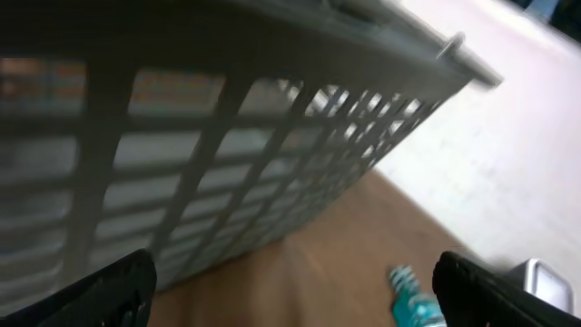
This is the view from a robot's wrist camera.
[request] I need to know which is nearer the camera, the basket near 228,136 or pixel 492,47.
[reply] basket near 228,136
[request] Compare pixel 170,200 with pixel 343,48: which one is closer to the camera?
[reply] pixel 343,48
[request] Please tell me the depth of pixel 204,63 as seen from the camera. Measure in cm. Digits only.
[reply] 7.8
